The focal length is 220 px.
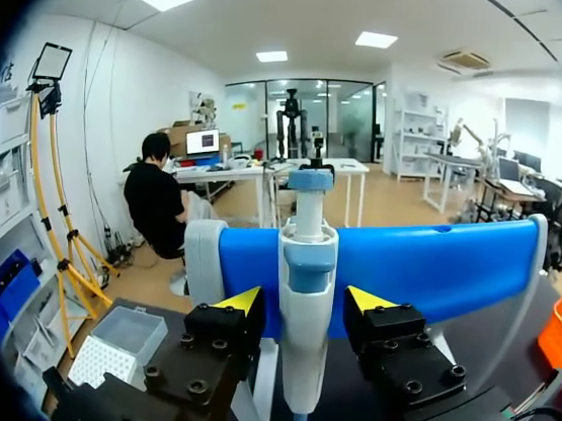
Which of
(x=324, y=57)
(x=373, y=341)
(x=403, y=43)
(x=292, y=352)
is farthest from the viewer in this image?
(x=324, y=57)

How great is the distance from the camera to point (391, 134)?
3.918m

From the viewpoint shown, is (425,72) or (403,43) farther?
(425,72)

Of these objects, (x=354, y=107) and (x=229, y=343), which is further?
(x=354, y=107)

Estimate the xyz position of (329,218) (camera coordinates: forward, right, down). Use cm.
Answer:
(247.7, 56.7, 9.0)

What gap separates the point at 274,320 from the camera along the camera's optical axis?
116 millimetres

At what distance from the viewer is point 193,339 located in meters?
0.066

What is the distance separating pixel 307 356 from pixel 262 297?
40mm

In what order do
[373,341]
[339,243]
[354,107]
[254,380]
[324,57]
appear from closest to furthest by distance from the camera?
[373,341]
[339,243]
[254,380]
[324,57]
[354,107]

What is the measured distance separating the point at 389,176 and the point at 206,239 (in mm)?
4610

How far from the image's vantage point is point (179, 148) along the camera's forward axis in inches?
106.03

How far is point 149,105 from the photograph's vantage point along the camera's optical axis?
2333mm

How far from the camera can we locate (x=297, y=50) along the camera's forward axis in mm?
3299

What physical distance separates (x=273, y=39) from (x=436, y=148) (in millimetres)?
3896

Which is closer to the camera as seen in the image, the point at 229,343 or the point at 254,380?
the point at 229,343

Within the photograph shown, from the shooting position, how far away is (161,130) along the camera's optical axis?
2479mm

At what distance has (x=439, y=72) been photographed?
9.761 ft

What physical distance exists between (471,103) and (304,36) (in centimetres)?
407.4

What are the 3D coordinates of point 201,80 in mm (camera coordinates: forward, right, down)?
(3650, -1728, -2660)

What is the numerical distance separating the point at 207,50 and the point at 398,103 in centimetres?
386.1

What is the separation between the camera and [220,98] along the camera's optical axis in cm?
478.1

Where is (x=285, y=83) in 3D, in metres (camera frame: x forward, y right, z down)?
(4.884, 0.031, -3.283)

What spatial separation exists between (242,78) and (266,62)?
3.597ft
